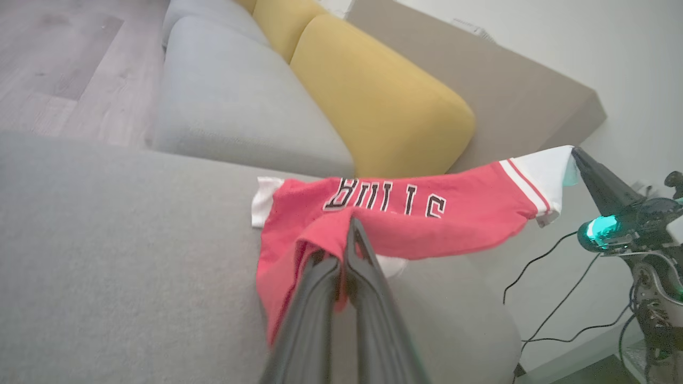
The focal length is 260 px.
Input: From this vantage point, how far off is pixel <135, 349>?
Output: ~223 millimeters
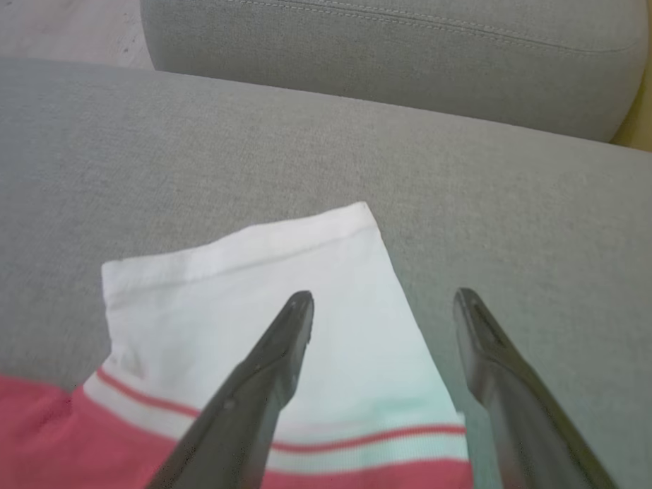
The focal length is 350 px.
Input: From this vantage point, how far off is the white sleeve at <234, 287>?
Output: ~180 millimeters
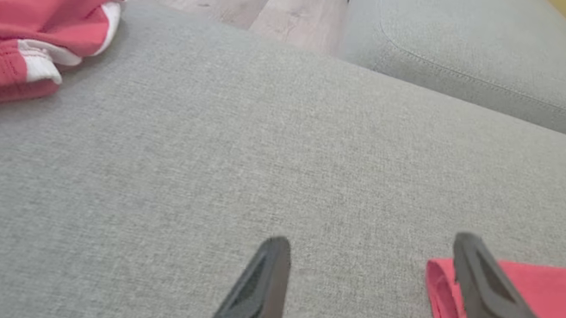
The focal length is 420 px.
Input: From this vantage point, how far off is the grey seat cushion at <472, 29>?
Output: ~645 millimeters
